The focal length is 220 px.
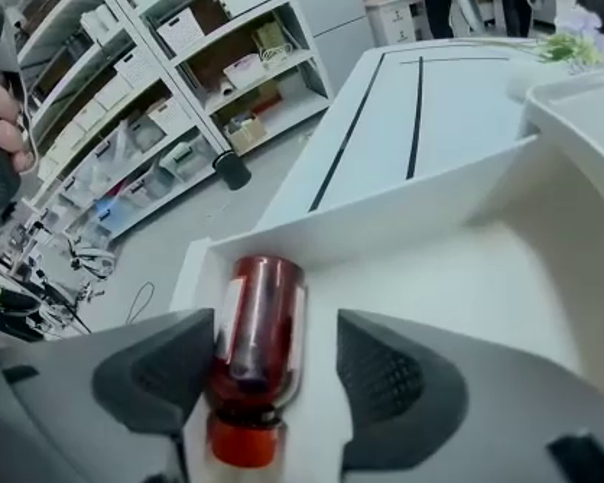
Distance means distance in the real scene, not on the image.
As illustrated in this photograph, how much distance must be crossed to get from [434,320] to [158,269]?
1807 millimetres

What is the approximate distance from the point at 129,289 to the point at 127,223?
25.49 inches

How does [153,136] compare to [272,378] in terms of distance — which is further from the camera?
[153,136]

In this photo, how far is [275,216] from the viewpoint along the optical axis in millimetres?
205

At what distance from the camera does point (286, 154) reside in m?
1.589

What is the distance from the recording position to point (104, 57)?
904mm

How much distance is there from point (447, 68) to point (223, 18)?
198.4cm

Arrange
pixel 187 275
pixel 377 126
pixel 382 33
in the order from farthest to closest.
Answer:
1. pixel 382 33
2. pixel 377 126
3. pixel 187 275

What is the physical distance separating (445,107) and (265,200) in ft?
4.325

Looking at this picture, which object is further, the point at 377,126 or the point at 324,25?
the point at 324,25

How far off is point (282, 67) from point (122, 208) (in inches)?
71.20

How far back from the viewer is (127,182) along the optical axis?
1469 mm

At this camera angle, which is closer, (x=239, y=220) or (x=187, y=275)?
(x=187, y=275)

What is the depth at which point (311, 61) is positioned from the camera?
1.299 metres

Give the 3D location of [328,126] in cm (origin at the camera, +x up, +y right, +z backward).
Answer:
(14.5, 3.7, -25.4)

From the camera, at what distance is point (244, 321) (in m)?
0.103

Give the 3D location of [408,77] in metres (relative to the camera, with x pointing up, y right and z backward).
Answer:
(0.231, 0.164, -0.253)

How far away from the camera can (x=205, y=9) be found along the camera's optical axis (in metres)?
1.047

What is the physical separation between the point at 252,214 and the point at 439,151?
1331 millimetres

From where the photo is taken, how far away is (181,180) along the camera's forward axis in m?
1.585

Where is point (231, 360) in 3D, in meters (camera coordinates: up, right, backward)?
(-0.056, -0.031, -0.094)

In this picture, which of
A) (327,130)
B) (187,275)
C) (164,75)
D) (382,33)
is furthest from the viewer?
(382,33)

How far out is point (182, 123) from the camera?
50.77 inches
